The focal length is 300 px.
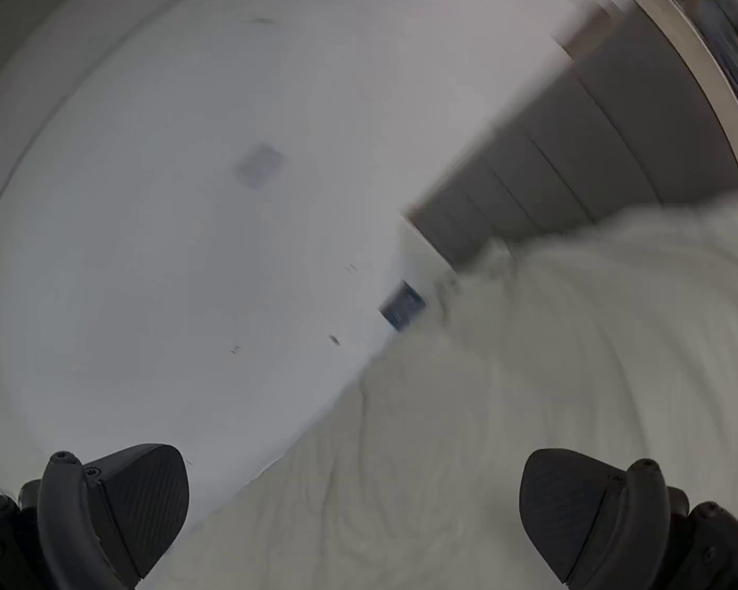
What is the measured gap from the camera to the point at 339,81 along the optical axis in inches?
51.09

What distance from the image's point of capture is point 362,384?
1.113m

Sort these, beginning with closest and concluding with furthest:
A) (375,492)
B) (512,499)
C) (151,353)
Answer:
(512,499) < (375,492) < (151,353)

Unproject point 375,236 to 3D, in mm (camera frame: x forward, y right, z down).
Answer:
(1298, 30, -257)

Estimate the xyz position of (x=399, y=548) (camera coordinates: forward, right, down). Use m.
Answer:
(0.337, 0.050, 0.379)

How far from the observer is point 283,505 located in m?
0.685

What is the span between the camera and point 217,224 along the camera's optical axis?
3.961 feet

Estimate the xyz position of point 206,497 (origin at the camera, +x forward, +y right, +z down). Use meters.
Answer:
(1.129, -0.822, 1.032)

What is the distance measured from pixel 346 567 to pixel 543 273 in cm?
70.8

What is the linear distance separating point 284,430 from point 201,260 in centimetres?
85.1

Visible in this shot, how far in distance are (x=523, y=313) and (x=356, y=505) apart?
527 mm

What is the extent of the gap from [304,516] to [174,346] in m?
0.996

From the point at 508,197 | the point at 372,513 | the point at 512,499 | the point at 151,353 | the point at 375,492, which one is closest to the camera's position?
the point at 512,499

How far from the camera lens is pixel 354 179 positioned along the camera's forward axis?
1293mm

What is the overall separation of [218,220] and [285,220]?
0.315 meters

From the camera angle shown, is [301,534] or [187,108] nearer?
[301,534]

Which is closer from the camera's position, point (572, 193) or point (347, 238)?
point (572, 193)

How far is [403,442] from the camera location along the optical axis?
582mm

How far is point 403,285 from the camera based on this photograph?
1307mm

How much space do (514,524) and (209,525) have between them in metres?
1.236

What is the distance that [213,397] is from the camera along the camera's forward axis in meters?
1.173

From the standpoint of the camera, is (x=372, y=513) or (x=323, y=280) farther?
(x=323, y=280)

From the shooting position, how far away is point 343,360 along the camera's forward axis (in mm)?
1258
